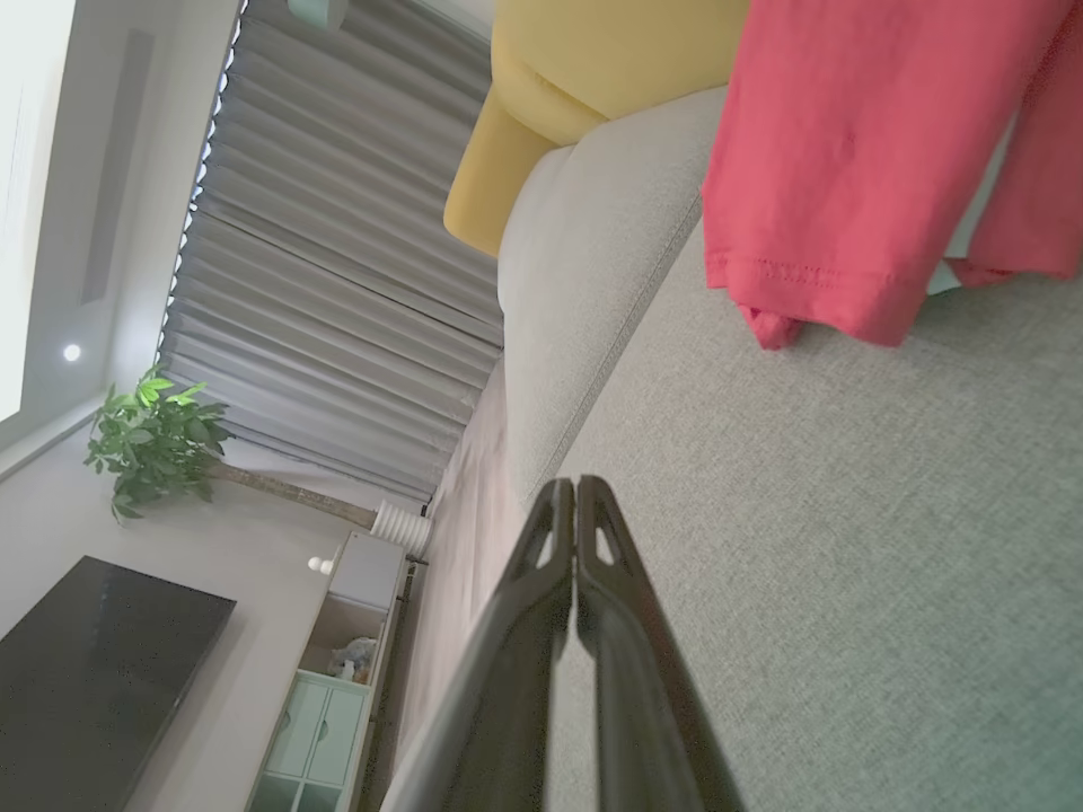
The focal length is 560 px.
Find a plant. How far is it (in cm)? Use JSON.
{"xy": [155, 435], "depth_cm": 293.7}
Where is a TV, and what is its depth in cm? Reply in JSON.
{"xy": [34, 742], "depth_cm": 184.5}
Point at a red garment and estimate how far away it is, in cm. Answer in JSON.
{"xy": [881, 86], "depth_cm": 16.4}
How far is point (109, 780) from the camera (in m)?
1.862
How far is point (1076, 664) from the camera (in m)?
0.109
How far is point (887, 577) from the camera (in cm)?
15.0
